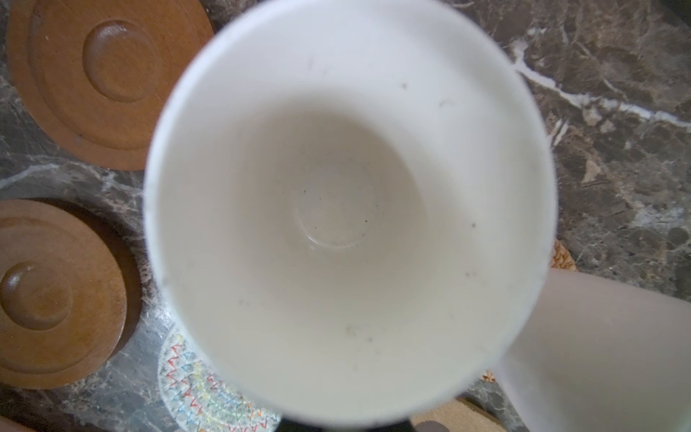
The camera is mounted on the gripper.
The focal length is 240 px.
<question>How much farther than point [626, 318] is point [592, 85] from the camera?</question>
<answer>78 millimetres behind.</answer>
<question>Tell me how far into the scene point [208, 414] sits, measured from the camera.</question>
<answer>The camera is 161 millimetres from point [208, 414].</answer>
<question>Find the distance between point [529, 33] and the camera.</question>
<answer>It's about 155 millimetres away.</answer>
<question>how far point [529, 33] from point [208, 414]</question>
<answer>Somewhere around 313 millimetres.</answer>
<question>I'm trying to figure out if point [90, 152] or point [577, 168] is closer to the camera. Which?</question>
<answer>It looks like point [90, 152] is nearer.</answer>
<question>What is the distance between the camera and point [611, 413]?</question>
<answer>72 millimetres, roughly.</answer>
<question>How much distance lies between point [90, 152] and point [577, 168], point to point?</question>
<answer>Roughly 306 millimetres in a straight line.</answer>
<question>What is the distance between point [611, 413] and point [626, 318], measured point to point?</question>
<answer>That's roughly 30 millimetres.</answer>
